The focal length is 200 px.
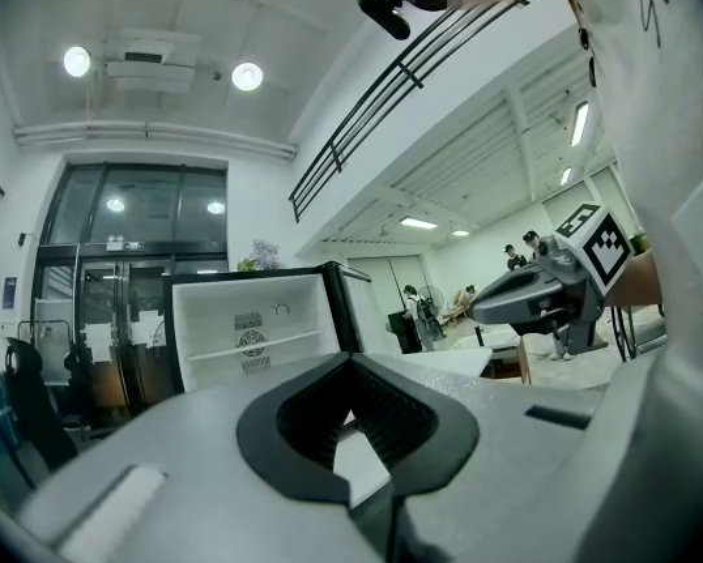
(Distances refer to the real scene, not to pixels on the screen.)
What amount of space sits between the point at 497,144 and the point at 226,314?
3.465 meters

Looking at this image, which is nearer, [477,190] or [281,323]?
[281,323]

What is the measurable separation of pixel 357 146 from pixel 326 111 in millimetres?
1590

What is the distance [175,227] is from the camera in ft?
8.648

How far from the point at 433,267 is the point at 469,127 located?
4.824 m

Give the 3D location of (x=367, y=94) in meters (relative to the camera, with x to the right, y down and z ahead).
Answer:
(0.227, -2.549, 2.014)

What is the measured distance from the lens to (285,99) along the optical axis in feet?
9.794

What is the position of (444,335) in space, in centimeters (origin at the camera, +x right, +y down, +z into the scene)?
(219.2, 129.6, 438.1)

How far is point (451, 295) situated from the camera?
596.3 cm

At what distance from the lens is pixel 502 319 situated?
179 mm

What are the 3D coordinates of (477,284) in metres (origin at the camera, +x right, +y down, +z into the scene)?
(3.784, 0.140, 5.363)

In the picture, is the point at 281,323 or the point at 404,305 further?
the point at 404,305

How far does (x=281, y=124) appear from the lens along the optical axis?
3.531 m

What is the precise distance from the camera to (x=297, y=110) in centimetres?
316.0

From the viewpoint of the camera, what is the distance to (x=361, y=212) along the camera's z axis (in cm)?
307.8

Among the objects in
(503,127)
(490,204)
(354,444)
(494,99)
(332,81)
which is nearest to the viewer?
(354,444)

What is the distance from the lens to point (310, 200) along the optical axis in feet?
10.759

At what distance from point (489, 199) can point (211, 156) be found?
6.009 meters

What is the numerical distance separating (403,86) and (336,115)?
1439mm

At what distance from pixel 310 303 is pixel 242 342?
0.251 metres

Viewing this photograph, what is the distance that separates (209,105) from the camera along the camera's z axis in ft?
8.017

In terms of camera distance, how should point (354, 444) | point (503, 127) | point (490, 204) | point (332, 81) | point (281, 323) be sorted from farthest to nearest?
point (490, 204)
point (332, 81)
point (503, 127)
point (281, 323)
point (354, 444)

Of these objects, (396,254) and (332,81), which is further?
(396,254)
